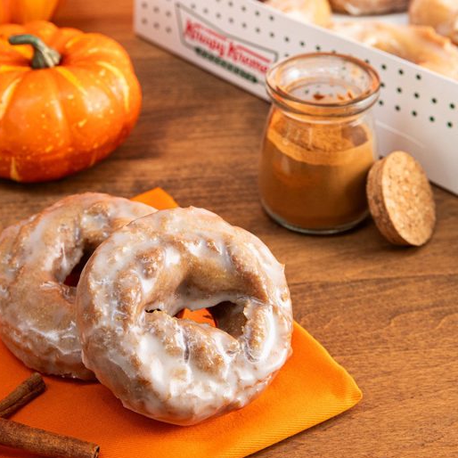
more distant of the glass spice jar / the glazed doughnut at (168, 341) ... the glass spice jar
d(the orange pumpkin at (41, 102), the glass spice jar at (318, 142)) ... 12.3 centimeters
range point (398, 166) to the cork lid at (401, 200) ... 1.5 centimeters
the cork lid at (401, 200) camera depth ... 51.0 centimeters
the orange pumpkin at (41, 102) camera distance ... 52.2 centimeters
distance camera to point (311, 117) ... 49.3 centimeters
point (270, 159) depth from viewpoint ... 51.4 centimeters
